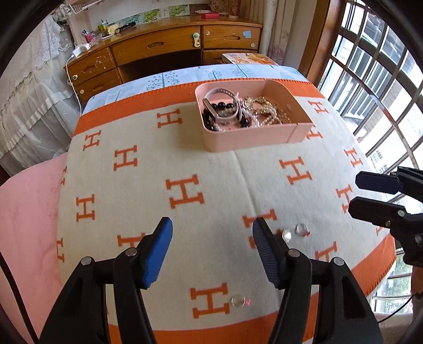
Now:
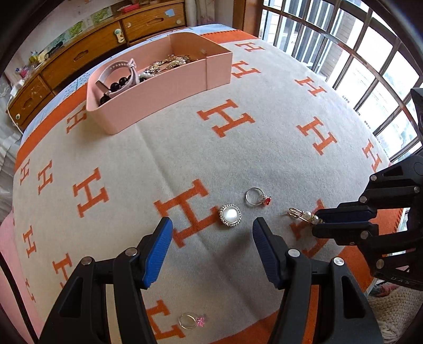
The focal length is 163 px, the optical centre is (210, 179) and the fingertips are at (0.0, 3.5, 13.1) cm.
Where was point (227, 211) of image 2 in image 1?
[285, 233]
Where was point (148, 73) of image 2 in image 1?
[246, 110]
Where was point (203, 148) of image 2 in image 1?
[279, 189]
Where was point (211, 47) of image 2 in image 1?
[295, 106]
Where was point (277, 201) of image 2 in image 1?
[312, 235]
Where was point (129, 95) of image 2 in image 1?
[241, 133]
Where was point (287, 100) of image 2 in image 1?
[335, 167]
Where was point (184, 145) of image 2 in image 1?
[268, 183]
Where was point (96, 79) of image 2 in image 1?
[203, 96]
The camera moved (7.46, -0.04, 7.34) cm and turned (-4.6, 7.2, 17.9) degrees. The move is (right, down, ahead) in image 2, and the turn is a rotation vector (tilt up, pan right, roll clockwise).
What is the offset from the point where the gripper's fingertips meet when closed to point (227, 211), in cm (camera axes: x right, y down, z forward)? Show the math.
Same point in image 1: (285, 233)
Lens distortion: too large to triangulate
Depth by eye ≈ 13.0 cm
Right of the camera = (x − centre x) × depth ÷ focal length = (227 − 210) × 13.0 ÷ 163 = 1.4 cm
Down from the camera = (y − centre y) × depth ÷ focal length = (211 − 179) × 13.0 ÷ 163 = 2.6 cm
Offset = (right, down, depth) − fingertips = (1.4, 2.6, 13.0) − (0.0, 3.5, 13.1) = (1.4, -0.9, -0.1) cm
Between the fingers? yes
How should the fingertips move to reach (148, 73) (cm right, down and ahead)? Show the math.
Same point in image 1: (246, 110)
Lens distortion: too large to triangulate
Depth by eye ≈ 17.7 cm
Right of the camera ≈ -8.5 cm
Down from the camera ≈ -14.6 cm
Offset = (right, down, depth) − fingertips = (-8.5, -14.6, 17.7) − (0.0, 3.5, 13.1) = (-8.5, -18.1, 4.6) cm
Between the fingers? no
